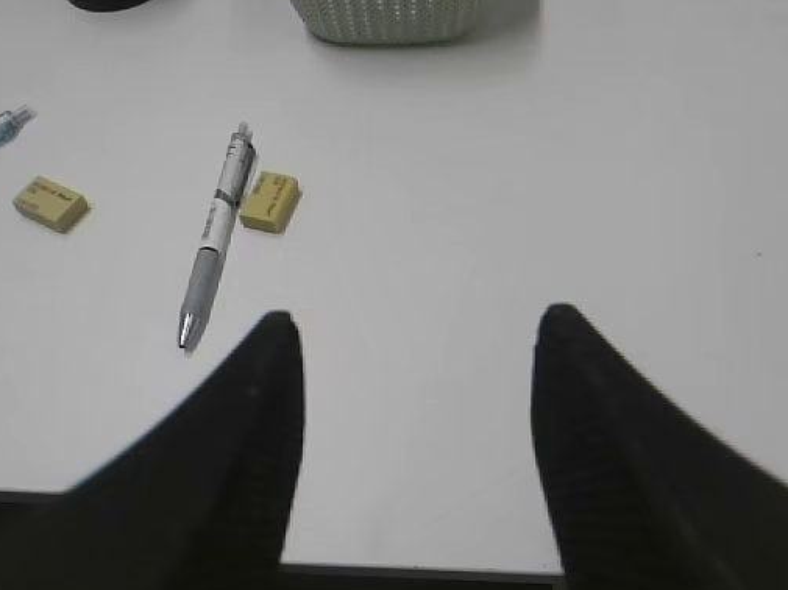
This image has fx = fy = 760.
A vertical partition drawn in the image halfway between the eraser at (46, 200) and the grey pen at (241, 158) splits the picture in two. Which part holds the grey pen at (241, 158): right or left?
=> right
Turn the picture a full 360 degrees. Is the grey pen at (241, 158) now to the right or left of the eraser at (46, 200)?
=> right
